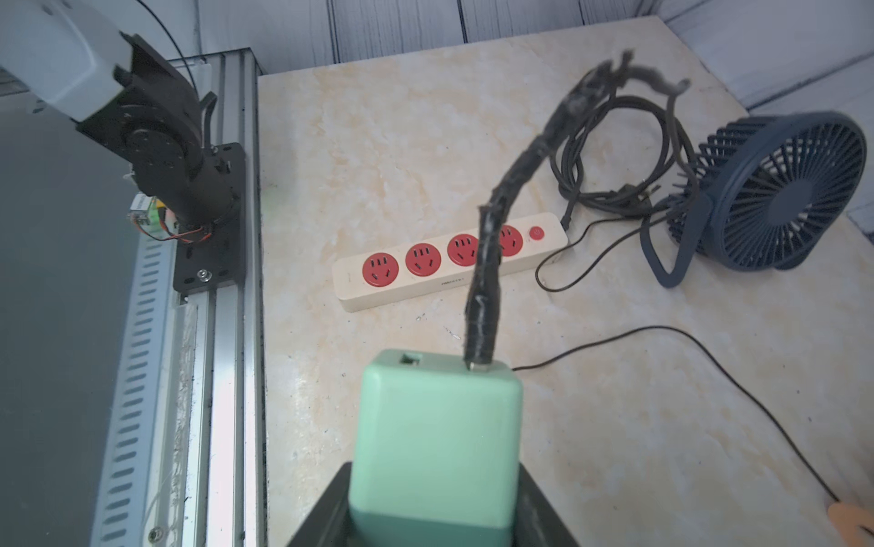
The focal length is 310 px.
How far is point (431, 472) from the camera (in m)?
0.074
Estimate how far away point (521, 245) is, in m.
0.321
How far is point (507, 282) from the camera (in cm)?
33.5
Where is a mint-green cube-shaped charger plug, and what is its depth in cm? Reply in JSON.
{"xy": [435, 464], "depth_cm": 7.4}
